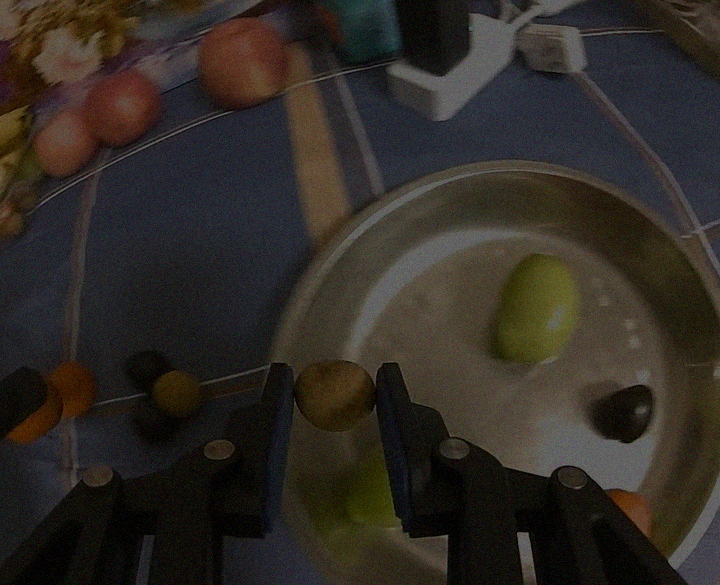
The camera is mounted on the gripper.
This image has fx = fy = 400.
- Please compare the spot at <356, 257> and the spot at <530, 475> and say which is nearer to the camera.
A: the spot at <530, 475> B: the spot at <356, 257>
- A: the spot at <530, 475>
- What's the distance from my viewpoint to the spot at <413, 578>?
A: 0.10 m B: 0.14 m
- B: 0.14 m
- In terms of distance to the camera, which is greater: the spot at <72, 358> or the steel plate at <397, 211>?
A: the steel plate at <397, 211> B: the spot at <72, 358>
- B: the spot at <72, 358>
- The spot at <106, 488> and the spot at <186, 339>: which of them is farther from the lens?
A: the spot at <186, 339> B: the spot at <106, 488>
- A: the spot at <186, 339>
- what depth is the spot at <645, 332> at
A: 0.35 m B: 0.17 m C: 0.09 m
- B: 0.17 m
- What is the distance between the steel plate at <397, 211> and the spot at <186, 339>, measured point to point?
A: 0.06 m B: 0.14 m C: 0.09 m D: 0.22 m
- B: 0.14 m
